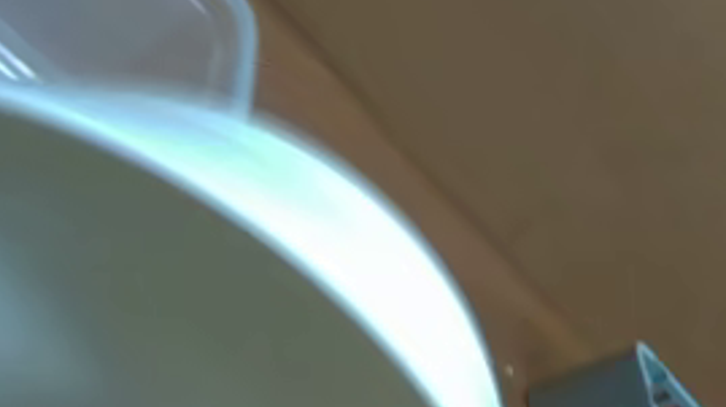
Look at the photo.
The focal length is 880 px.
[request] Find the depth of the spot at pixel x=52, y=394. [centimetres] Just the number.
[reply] 12.8
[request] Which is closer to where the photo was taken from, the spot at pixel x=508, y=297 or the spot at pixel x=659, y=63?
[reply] spot at pixel x=659, y=63
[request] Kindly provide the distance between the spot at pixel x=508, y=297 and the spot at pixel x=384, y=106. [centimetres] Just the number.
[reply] 20.7
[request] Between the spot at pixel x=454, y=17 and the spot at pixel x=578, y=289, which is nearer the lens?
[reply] spot at pixel x=454, y=17
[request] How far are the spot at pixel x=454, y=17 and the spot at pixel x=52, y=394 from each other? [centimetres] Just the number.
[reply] 57.0
